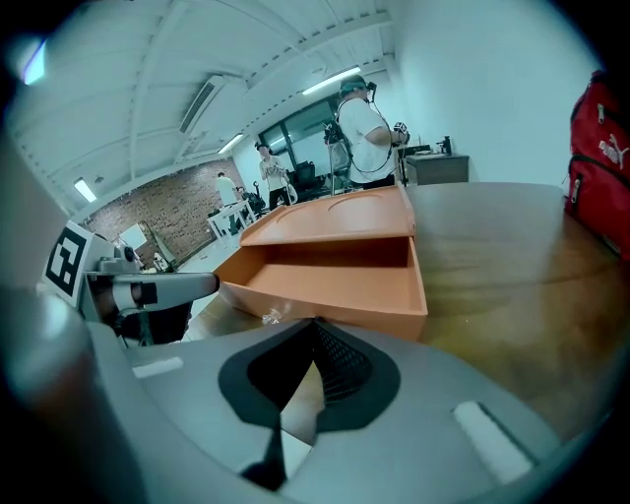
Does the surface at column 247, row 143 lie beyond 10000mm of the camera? No.
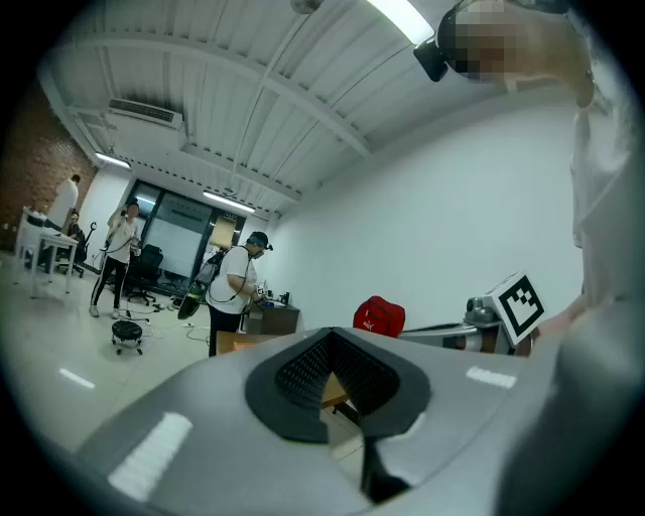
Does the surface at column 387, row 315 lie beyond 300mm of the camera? Yes.
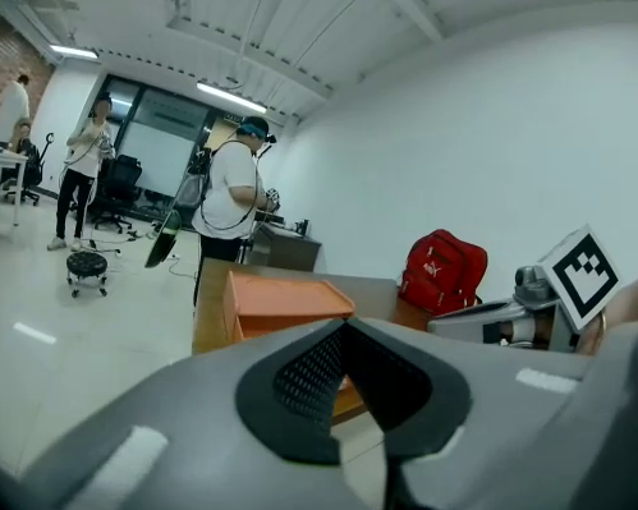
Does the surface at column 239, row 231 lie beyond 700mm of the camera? Yes.
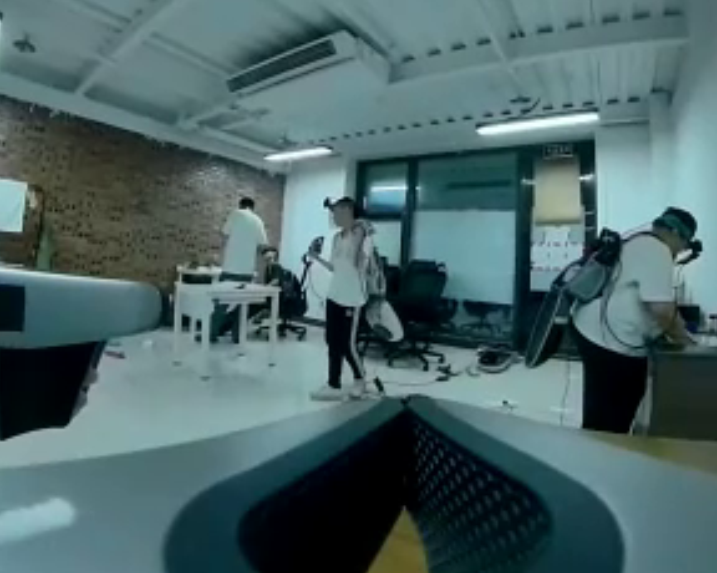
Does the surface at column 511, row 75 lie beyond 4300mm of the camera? No.
